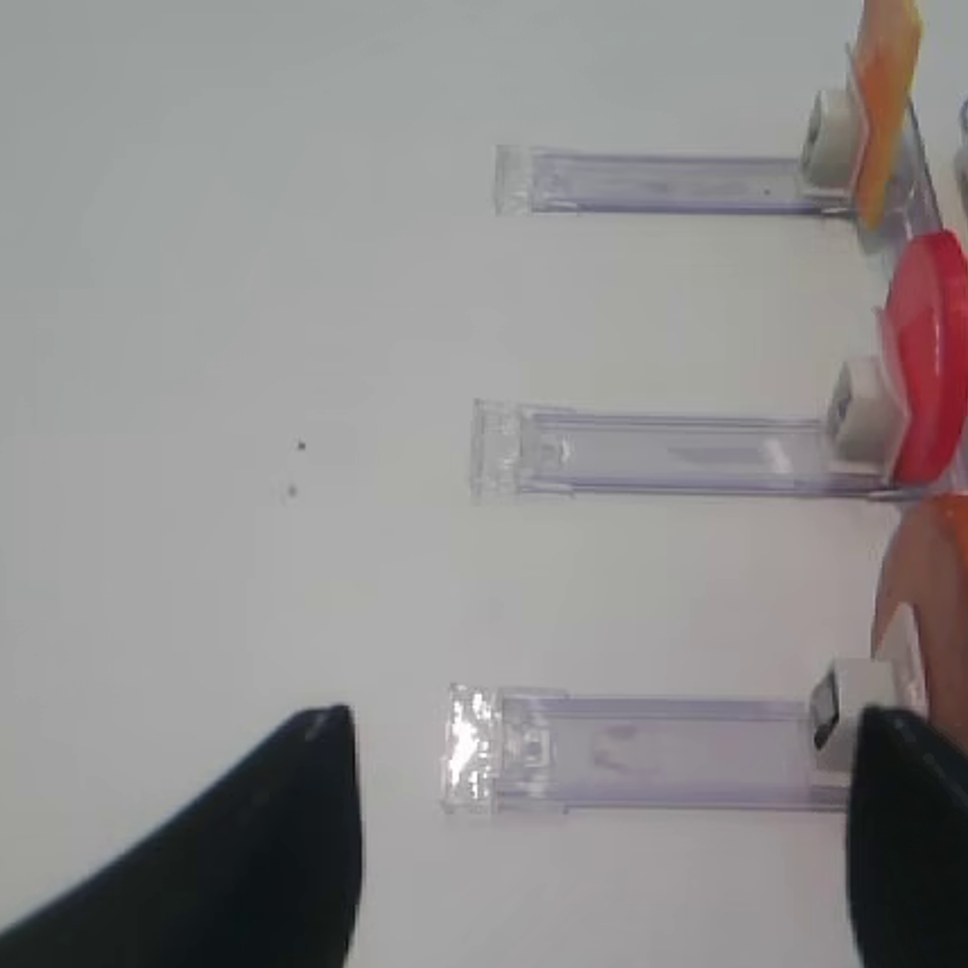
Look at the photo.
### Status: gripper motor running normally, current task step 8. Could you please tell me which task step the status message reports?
Step 8

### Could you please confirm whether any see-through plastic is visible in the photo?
Yes, there is see-through plastic in the photo.

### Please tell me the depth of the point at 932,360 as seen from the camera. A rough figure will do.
Approx. 31cm.

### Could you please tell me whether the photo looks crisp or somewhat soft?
Somewhat soft and blurry

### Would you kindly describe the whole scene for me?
Three clear plastic tracks lie across a pale, plain surface, each with a white fitting near its right end. Colourful pieces in orange, red and orange-brown stand by the fittings along the right side. Two dark gripper fingers reach in from the bottom corners.

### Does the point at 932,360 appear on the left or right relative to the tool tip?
Right.

